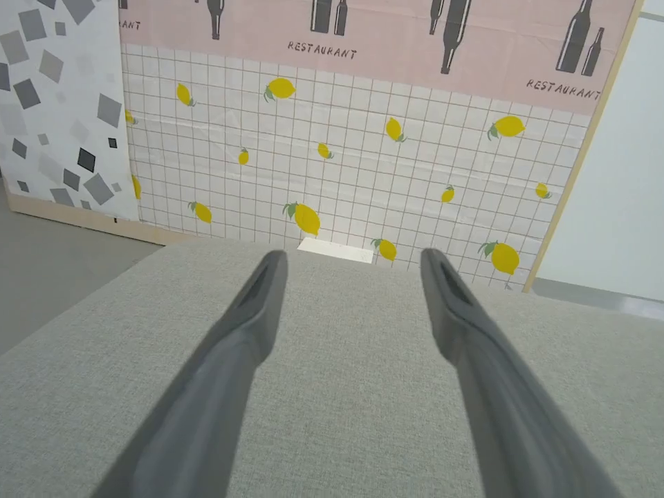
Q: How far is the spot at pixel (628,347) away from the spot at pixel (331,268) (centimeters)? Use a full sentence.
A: The straight-line distance between the spot at pixel (628,347) and the spot at pixel (331,268) is 37.9 centimetres.
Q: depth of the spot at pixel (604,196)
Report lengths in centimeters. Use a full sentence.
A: In camera coordinates, the spot at pixel (604,196) has a depth of 100.5 centimetres.
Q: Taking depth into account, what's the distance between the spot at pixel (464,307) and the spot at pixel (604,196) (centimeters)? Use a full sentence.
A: The straight-line distance between the spot at pixel (464,307) and the spot at pixel (604,196) is 124.2 centimetres.
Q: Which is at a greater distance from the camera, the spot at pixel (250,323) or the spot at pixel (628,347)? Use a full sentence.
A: Between the spot at pixel (250,323) and the spot at pixel (628,347), the object deeper in the scene is the spot at pixel (628,347).
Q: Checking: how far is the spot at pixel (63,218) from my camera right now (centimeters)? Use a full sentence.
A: From the lens, the spot at pixel (63,218) is about 125.2 centimetres away.
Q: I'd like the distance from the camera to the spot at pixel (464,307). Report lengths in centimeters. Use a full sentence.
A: Along the camera's viewing axis, the spot at pixel (464,307) is 8.4 centimetres out.
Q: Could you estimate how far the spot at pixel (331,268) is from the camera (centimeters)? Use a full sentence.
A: Along the camera's viewing axis, the spot at pixel (331,268) is 48.0 centimetres out.
